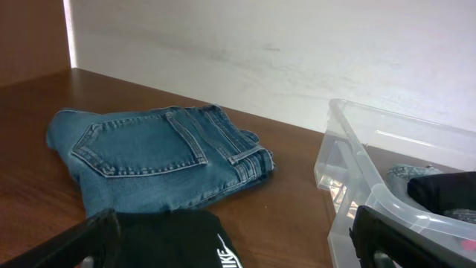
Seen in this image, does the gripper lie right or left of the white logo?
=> right
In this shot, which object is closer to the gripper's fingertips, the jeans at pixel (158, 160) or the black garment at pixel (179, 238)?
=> the black garment
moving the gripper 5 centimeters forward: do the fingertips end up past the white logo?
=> no
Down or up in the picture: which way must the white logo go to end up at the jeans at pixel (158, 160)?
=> up
